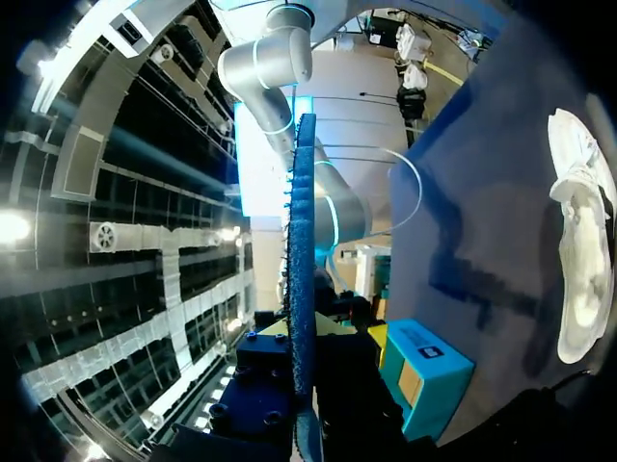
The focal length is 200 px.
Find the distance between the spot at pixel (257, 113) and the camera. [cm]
The spot at pixel (257, 113) sits about 38 cm away.
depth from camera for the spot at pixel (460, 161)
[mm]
I'd say 376 mm.
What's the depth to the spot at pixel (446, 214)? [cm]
Approximately 46 cm.
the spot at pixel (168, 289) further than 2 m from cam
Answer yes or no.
yes
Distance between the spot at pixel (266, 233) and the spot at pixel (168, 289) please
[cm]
Close to 340 cm.
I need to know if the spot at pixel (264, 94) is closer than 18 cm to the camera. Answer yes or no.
no
